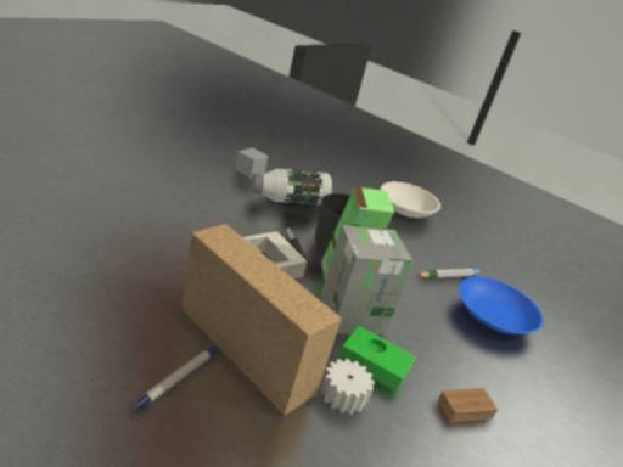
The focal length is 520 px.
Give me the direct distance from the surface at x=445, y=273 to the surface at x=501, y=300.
approximately 8.1 cm
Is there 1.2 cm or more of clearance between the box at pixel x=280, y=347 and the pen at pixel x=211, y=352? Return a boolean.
false
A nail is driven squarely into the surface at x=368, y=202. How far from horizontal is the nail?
approximately 75°
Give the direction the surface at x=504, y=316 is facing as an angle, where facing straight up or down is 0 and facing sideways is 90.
approximately 0°
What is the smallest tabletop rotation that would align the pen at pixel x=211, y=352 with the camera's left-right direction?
approximately 57°
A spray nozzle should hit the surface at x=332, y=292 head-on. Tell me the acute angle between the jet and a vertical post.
approximately 90°
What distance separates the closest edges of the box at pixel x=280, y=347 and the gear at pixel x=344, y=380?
approximately 0.5 cm
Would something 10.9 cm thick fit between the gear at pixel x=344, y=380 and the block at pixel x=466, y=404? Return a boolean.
false
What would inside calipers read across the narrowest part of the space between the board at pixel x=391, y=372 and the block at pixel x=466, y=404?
approximately 3.8 cm
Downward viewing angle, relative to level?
approximately 30°
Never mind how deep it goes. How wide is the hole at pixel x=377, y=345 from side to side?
approximately 2.0 cm
